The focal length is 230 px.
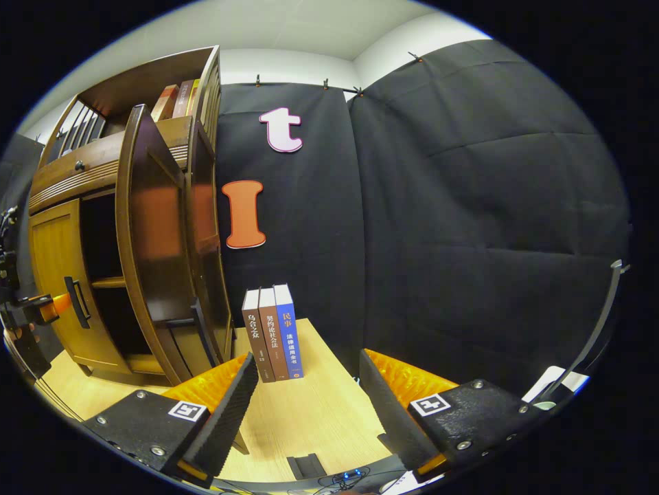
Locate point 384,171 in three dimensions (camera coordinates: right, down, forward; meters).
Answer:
(0.276, -0.412, 0.981)

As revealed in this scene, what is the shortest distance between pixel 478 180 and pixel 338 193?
67.3 centimetres

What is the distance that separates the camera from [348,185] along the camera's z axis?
42.53 inches

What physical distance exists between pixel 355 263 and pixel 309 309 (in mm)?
358

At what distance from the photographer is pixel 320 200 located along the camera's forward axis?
1.041 m

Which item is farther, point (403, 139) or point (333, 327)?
point (333, 327)

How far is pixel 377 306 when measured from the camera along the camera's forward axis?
108.4 centimetres

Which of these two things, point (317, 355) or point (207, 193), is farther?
point (317, 355)

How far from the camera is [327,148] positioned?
40.73 inches

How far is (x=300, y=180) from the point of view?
3.288 feet

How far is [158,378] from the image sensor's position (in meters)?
0.435

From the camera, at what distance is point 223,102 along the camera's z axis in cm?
79.8

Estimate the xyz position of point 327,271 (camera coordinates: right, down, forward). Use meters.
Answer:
(-0.011, 0.137, 1.081)

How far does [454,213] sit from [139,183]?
0.828 metres

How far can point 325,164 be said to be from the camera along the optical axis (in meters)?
1.034

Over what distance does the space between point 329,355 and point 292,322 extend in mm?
275

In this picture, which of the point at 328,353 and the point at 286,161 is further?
the point at 286,161
